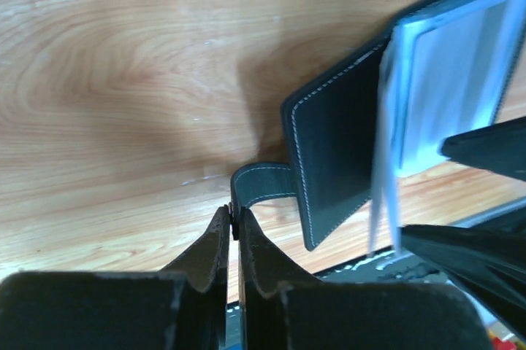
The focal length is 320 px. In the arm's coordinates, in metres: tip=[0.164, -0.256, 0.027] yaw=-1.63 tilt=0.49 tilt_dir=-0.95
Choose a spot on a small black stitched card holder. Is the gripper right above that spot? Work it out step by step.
Small black stitched card holder: at (411, 92)
Going straight down, the gripper lands at: (221, 193)
Gap right in the image ≈ 0.095 m
Gap up in the image ≈ 0.048 m
Image right, in the arm's axes = (cos(yaw), sin(yaw)) = (cos(-1.63), sin(-1.63)) = (-0.059, -0.998)
Image up, in the arm's axes = (-sin(yaw), cos(yaw)) = (0.998, -0.059)
Move = gap right × image right + gap up × image up = 0.095 × (-0.059, -0.998) + 0.048 × (0.998, -0.059) = (0.042, -0.098) m
Goal = tip + move = (0.164, -0.256) + (0.042, -0.098) = (0.206, -0.354) m
Distance to move = √(0.042² + (-0.098)²) = 0.107 m
Lined up (within 0.02 m)? 0.107 ≥ 0.02, so no
